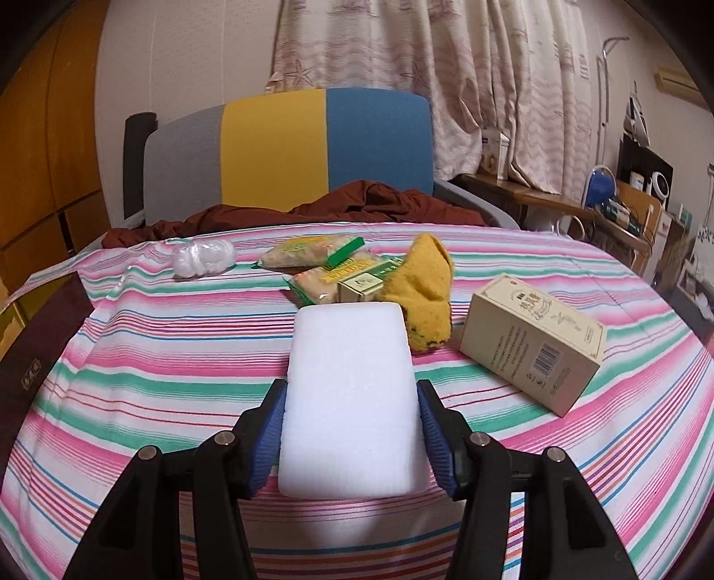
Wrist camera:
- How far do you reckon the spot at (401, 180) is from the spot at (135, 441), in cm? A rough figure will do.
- about 97 cm
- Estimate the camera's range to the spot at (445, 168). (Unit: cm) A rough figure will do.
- about 99 cm
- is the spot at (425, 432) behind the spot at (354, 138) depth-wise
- no
